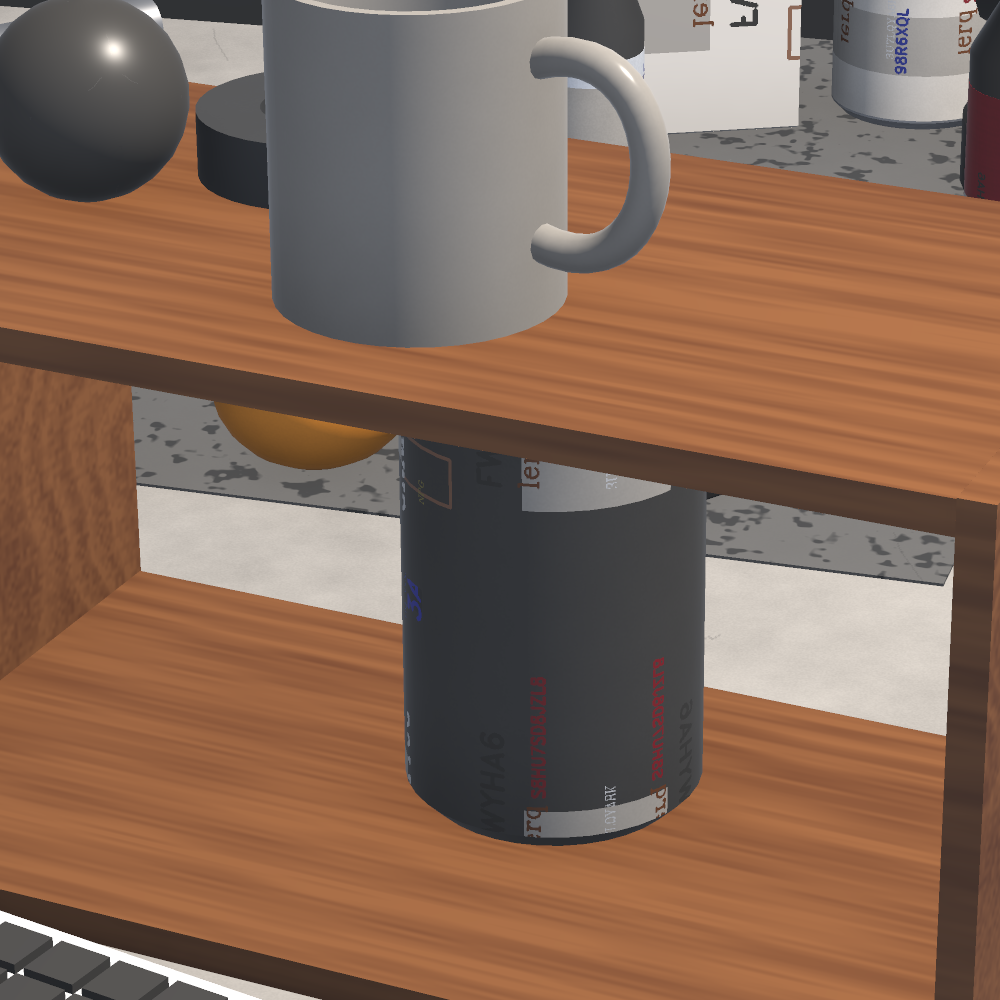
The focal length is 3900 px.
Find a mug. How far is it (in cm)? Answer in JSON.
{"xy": [438, 166], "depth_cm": 95.7}
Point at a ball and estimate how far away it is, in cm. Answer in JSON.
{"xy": [89, 98], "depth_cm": 103.9}
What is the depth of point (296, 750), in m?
1.14
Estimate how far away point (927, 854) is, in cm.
107.9
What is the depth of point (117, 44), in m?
1.04
